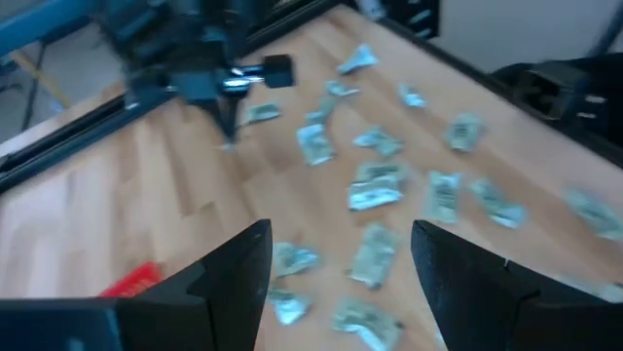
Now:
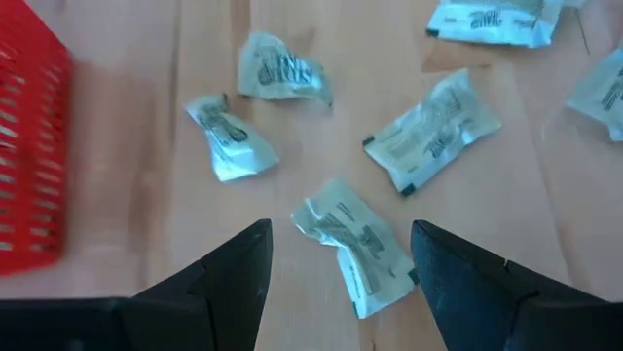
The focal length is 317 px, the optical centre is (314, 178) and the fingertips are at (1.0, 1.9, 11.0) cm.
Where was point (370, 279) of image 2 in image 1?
[378, 336]
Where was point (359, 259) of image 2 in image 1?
[369, 329]
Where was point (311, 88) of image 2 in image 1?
[311, 259]
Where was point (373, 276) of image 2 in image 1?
[379, 333]
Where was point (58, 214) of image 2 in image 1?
out of view
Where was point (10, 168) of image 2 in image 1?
out of view
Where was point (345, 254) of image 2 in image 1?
[361, 330]
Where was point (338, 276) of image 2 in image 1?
[364, 344]
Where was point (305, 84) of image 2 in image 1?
[307, 259]
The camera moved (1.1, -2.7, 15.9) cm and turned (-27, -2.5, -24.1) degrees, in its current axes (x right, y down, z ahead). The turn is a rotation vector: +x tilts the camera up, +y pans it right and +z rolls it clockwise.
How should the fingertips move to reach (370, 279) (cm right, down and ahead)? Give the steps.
In image 1: (378, 336)
Lens distortion: small
With the camera's turn undone = (378, 336) rotated by (27, 2.5, 24.1) degrees = (351, 193)
Disparity in y = 193 − 279 = -86 px
Pixels from centre = 193 − 178 = 15 px
Depth = (focal length × move down − pixels from centre × move ahead) / disparity = (317 × (-2.7) − 15 × 15.9) / (-86) = (-855.9 − 238.5) / (-86) = -1094.4 / (-86) = 12.7 cm
Right of the camera = (x − centre x) × depth / focal length = (370 − 314) × 12.7 / 317 = 2.2 cm
Down from the camera = (y − centre y) × depth / focal length = (279 − 178) × 12.7 / 317 = 4.0 cm
Offset = (right, down, depth) − fingertips = (2.2, 4.0, 12.7) − (1.0, 1.9, 11.0) = (1.2, 2.1, 1.7) cm
If I closed now, would that point be between the fingertips? no
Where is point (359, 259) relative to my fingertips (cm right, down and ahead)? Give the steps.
In image 1: (369, 329)
Lens distortion: small
With the camera's turn undone = (369, 329) rotated by (27, 2.5, 24.1) degrees = (346, 184)
Disparity in y = 184 − 259 = -75 px
Pixels from centre = 184 − 178 = 6 px
Depth = (focal length × move down − pixels from centre × move ahead) / disparity = (317 × (-2.7) − 6 × 15.9) / (-75) = (-855.9 − 95.4) / (-75) = -951.3 / (-75) = 12.7 cm
Right of the camera = (x − centre x) × depth / focal length = (359 − 314) × 12.7 / 317 = 1.8 cm
Down from the camera = (y − centre y) × depth / focal length = (259 − 178) × 12.7 / 317 = 3.2 cm
Offset = (right, down, depth) − fingertips = (1.8, 3.2, 12.7) − (1.0, 1.9, 11.0) = (0.8, 1.3, 1.7) cm
If I closed now, would that point be between the fingertips? no
